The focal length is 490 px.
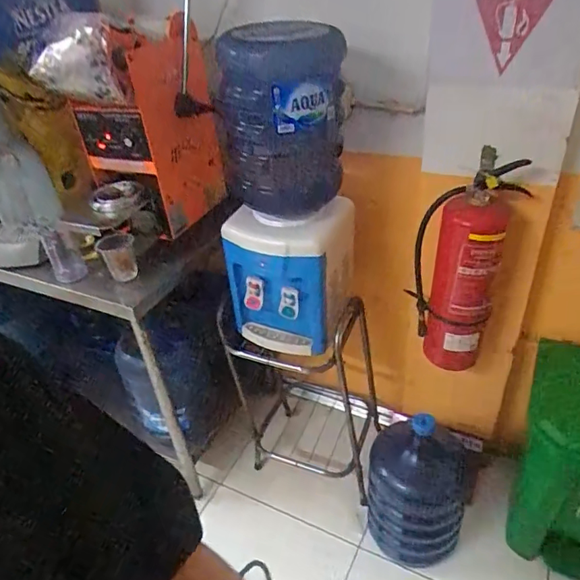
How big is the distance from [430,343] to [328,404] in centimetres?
70.9

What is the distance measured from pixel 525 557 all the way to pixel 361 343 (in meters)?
0.77

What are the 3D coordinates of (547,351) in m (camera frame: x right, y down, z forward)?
(0.735, 0.176, 1.394)

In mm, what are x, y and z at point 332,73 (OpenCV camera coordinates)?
(89, -450, 1012)

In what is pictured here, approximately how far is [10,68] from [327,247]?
869 millimetres

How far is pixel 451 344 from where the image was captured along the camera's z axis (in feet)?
4.09

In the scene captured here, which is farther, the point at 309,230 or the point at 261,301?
the point at 261,301

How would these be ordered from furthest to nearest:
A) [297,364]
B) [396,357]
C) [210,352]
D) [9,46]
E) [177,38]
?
[396,357]
[210,352]
[297,364]
[177,38]
[9,46]

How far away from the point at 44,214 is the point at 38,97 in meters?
0.28

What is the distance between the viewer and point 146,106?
133.1cm

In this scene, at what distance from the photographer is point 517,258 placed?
4.114 feet

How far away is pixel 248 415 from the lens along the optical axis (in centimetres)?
154.1

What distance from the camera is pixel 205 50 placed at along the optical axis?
3.707 feet

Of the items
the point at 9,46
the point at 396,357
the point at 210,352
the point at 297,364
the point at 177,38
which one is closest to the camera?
the point at 9,46

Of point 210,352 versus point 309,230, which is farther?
point 210,352

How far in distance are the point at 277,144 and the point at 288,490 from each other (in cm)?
109.2

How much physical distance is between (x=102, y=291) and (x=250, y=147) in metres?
0.52

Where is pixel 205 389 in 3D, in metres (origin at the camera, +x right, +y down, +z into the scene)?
(-0.271, 0.318, 1.562)

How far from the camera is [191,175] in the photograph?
1.35m

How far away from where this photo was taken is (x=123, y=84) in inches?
39.92

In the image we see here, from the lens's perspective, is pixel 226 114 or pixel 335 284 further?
pixel 335 284

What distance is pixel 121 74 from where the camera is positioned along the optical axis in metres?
1.00

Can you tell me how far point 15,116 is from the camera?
114.6cm
